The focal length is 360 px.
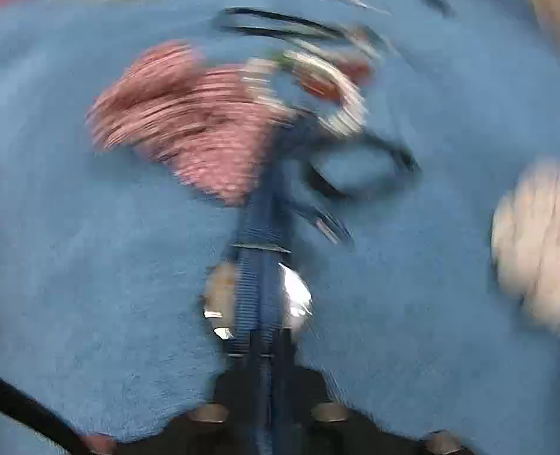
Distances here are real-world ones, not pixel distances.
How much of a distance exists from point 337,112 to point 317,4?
0.157 m

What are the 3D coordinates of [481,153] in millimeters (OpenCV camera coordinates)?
(141, -53, 224)

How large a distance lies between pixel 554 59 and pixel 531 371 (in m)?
0.520

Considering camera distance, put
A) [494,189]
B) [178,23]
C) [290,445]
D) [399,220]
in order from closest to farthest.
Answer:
[290,445] → [399,220] → [494,189] → [178,23]

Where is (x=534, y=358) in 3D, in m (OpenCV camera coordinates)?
(0.139, 0.068, 0.152)

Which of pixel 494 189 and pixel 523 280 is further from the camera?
pixel 494 189

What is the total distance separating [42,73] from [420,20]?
35.2cm

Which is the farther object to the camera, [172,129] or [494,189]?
[494,189]

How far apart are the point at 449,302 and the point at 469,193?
78 mm

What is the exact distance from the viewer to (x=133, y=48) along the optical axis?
0.205 metres

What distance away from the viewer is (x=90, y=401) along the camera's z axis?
10.8 centimetres

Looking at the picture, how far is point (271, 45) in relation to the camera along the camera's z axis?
22.9 centimetres

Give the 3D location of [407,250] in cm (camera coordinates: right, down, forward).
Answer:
(6.2, 1.1, 17.1)

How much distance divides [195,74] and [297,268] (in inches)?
4.16

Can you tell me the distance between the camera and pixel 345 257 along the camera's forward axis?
0.161 metres

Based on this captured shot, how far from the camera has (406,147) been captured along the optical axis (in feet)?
0.685

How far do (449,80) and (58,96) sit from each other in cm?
29.1

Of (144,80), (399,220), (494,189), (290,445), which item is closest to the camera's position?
(290,445)

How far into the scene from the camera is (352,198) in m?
0.179

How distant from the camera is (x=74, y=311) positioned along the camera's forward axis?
124 mm

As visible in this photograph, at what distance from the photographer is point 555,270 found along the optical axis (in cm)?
14.3

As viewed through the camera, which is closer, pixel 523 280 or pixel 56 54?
pixel 523 280

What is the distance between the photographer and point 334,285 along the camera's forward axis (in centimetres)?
15.3
